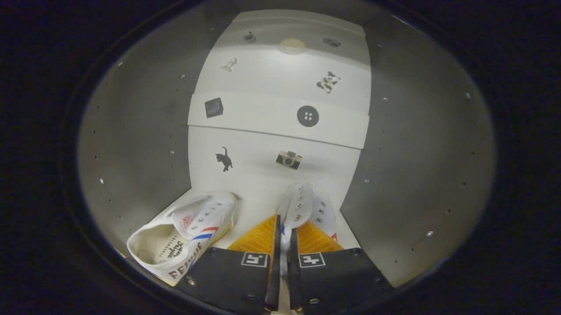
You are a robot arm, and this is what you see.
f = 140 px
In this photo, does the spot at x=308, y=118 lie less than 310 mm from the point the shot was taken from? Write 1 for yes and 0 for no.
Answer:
1
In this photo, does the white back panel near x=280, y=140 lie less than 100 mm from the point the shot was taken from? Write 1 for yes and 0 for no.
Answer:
0
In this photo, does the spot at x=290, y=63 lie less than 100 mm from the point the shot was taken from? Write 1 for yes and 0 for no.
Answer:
0
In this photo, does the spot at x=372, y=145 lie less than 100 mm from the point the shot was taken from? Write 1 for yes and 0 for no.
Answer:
0
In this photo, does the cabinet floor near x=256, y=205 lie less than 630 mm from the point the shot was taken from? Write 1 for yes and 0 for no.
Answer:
1
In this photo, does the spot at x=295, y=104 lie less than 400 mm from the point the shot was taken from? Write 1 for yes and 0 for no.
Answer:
1
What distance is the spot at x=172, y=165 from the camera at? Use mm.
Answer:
Close to 198 mm.
